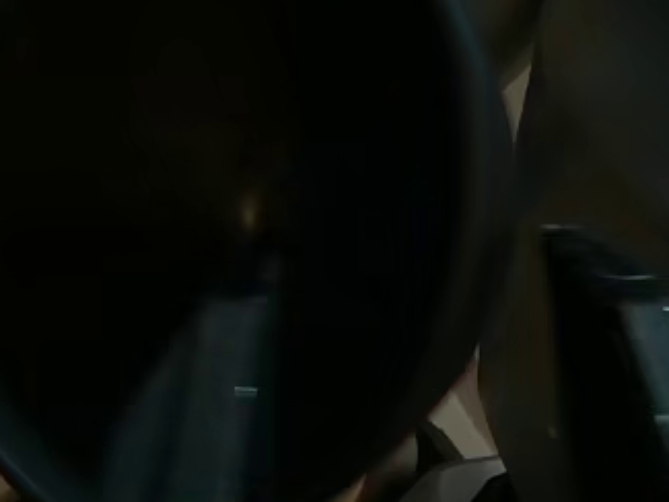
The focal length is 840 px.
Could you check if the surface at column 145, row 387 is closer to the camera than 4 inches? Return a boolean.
True
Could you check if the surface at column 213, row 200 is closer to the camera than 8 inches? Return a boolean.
True
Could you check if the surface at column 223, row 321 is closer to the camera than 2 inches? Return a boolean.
False
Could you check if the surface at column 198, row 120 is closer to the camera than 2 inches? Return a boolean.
False
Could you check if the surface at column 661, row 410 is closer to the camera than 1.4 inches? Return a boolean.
False
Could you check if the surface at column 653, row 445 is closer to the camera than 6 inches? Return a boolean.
True
